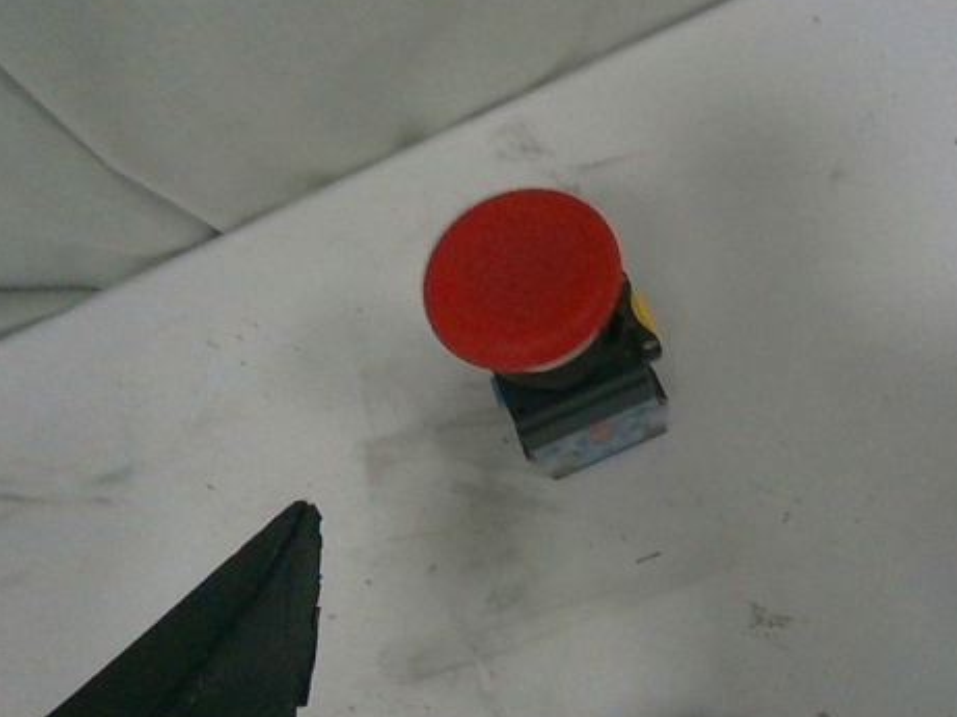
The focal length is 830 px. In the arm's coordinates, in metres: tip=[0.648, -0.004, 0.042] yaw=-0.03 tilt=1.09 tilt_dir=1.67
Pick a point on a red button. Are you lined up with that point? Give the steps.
Red button: at (526, 283)
Spot straight below the gripper: (704, 653)
Offset right in the image ≈ -0.022 m
Offset up in the image ≈ 0.053 m
Image right, in the arm's axes = (cos(yaw), sin(yaw)) = (cos(-0.03), sin(-0.03)) = (1.000, -0.030)
Image up, in the arm's axes = (-sin(yaw), cos(yaw)) = (0.030, 1.000)
Move = offset right × image right + offset up × image up = -0.022 × (1.000, -0.030) + 0.053 × (0.030, 1.000) = (-0.020, 0.054) m
New position = tip + move = (0.648, -0.004) + (-0.020, 0.054) = (0.628, 0.050) m
Distance to move = √((-0.020)² + 0.054²) = 0.058 m
Lined up (within 0.02 m)? 0.058 ≥ 0.02, so no
